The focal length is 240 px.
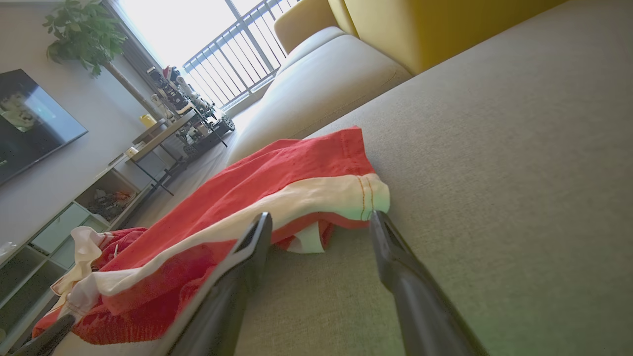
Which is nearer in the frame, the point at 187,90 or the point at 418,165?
the point at 418,165

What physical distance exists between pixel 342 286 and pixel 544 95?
0.218 metres

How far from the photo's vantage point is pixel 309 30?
2474 mm

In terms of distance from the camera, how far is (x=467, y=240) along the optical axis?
142 mm

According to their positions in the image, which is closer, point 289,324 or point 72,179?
point 289,324

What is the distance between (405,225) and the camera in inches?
6.71

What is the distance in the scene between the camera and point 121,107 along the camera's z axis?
3.049m

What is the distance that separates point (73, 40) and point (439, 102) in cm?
394.5

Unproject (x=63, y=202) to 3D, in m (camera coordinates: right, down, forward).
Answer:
(-2.264, 0.041, 2.085)

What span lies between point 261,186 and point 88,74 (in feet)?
13.164

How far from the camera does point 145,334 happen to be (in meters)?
0.194

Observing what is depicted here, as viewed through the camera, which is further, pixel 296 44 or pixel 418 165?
pixel 296 44

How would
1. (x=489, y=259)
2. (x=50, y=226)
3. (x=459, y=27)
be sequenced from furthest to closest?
1. (x=50, y=226)
2. (x=459, y=27)
3. (x=489, y=259)

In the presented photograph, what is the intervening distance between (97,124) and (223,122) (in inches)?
53.80

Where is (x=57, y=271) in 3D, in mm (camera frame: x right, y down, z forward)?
(-1856, 528, 1654)

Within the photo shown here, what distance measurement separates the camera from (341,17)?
164.4cm

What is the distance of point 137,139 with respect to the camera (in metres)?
2.737

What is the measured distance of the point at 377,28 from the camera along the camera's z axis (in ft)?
2.427

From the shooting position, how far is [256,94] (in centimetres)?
377.6

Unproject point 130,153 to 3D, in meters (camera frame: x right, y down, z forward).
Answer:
(-1.672, -0.403, 2.150)

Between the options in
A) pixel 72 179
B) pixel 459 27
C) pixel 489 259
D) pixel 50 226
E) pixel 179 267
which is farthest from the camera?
pixel 72 179

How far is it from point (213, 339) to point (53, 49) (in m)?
4.031

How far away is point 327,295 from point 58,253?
2409 millimetres
